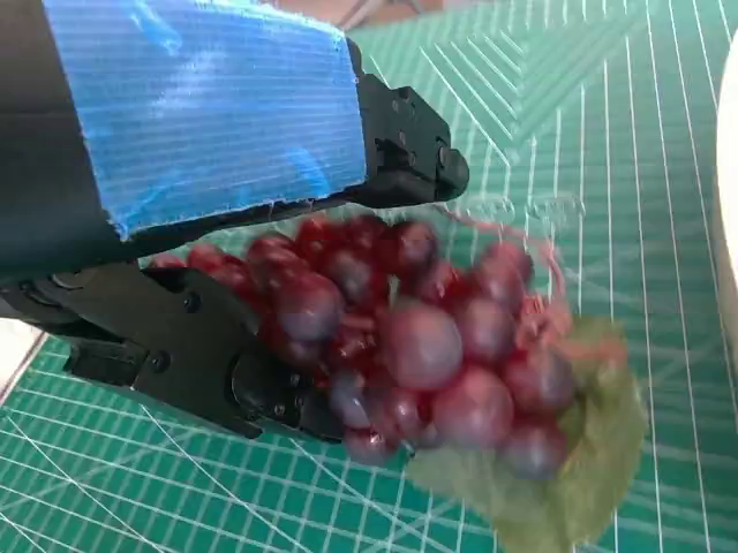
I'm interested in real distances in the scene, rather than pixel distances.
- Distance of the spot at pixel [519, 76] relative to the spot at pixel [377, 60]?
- 10.5 centimetres
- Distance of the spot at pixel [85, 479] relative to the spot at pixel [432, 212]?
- 18.1 centimetres
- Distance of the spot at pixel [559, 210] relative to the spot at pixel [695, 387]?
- 8.2 centimetres
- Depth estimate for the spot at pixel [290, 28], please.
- 6.8 centimetres
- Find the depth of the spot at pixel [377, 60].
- 30.9 centimetres
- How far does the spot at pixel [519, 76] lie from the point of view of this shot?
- 24.8 centimetres
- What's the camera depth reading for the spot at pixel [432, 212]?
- 20.5 centimetres
